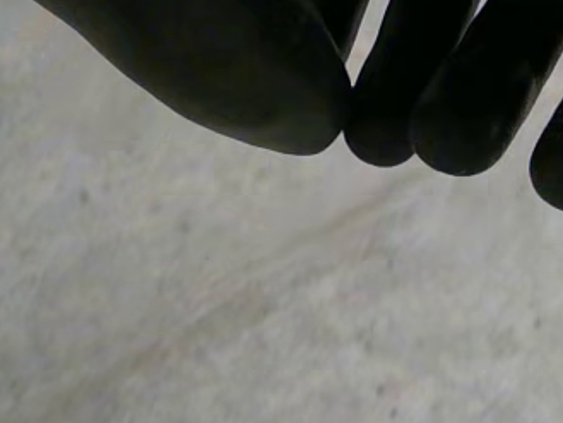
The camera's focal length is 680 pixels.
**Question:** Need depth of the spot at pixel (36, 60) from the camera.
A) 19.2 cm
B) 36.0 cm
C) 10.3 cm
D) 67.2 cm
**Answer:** D)

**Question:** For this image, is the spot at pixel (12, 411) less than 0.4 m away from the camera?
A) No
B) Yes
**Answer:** A)

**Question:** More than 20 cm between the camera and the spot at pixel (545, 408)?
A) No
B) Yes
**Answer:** B)

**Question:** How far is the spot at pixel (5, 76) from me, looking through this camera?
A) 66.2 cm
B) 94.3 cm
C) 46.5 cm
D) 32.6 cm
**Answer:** A)

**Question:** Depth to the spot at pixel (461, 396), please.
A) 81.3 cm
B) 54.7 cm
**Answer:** B)

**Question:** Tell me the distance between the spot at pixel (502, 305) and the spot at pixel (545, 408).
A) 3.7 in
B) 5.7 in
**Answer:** A)

